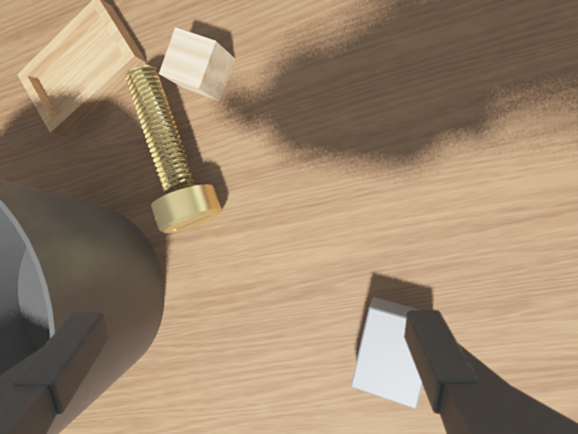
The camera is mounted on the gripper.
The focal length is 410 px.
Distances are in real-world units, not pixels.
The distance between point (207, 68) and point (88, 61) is 104 millimeters.
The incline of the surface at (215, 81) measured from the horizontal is 90 degrees.
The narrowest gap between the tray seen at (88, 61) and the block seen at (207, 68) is 32 millimeters.
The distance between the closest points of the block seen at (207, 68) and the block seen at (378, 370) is 152 millimeters.
